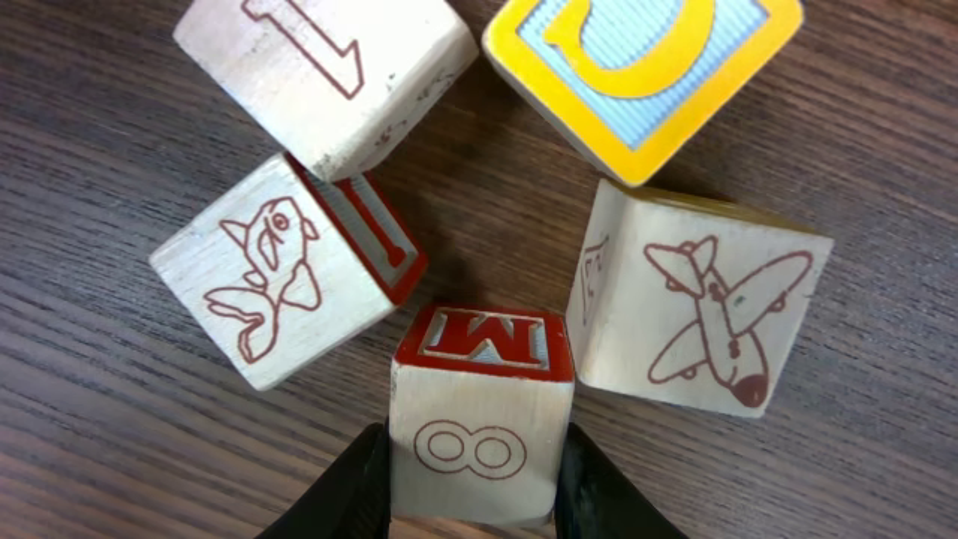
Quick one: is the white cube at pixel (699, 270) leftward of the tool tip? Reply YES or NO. NO.
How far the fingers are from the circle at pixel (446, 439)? I estimate 1.3 centimeters.
